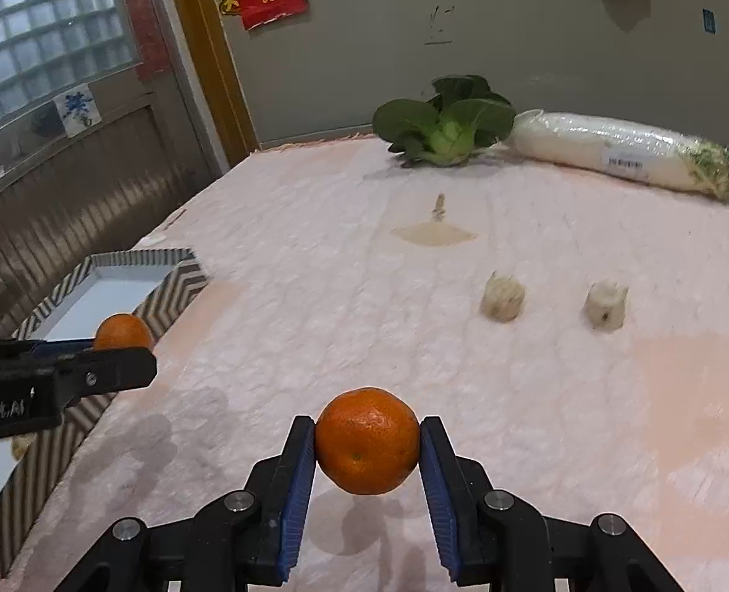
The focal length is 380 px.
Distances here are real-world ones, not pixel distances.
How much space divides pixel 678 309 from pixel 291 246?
1.084ft

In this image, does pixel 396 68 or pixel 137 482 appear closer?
pixel 137 482

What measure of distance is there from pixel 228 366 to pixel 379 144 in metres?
0.456

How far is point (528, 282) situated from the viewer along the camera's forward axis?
251 mm

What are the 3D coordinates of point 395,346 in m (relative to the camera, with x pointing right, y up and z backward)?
(0.019, -0.031, -0.228)

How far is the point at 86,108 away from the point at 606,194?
0.780 metres

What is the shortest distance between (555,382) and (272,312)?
0.659ft

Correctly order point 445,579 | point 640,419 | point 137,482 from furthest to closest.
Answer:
point 137,482, point 640,419, point 445,579

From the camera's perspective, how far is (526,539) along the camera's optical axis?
0.194 feet

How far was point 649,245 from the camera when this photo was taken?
0.259 meters

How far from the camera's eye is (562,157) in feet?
1.270

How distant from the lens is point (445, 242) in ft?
1.025

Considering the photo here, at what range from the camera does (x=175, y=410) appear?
219 mm

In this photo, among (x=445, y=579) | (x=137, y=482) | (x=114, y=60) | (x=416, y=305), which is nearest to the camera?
(x=445, y=579)

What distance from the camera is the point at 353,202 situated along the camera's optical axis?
0.409 metres

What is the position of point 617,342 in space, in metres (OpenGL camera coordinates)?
(0.153, -0.025, -0.192)

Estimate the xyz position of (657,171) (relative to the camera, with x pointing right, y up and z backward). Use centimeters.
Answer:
(32.6, 14.9, -31.6)

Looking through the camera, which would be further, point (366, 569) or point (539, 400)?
point (539, 400)

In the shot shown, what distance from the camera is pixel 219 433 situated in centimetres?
19.9

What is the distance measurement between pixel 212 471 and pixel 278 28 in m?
0.844

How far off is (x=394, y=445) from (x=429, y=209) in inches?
11.72

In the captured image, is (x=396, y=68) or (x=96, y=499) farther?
(x=396, y=68)

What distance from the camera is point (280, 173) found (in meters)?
0.562
